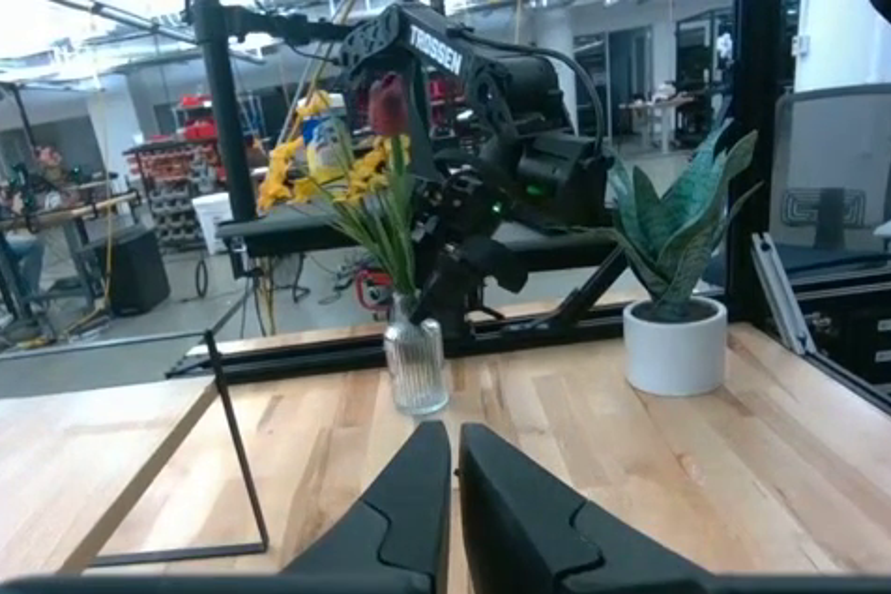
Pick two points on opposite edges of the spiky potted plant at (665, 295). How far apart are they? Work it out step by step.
Real size: about 21.2 cm
Opposite edges: (649, 393), (686, 169)
Apparent size = sqrt((686 - 649)^2 + (393 - 169)^2) = 227 px
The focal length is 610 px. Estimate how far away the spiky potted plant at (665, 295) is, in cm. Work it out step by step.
Depth = focal length * real size / apparent size = 610 * 21.2 / 227 = 57.0 cm
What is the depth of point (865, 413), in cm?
50.5
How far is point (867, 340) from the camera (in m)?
0.720
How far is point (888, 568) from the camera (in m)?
0.348
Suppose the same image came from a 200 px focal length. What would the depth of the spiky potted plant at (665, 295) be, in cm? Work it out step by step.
Depth = focal length * real size / apparent size = 200 * 21.2 / 227 = 18.7 cm
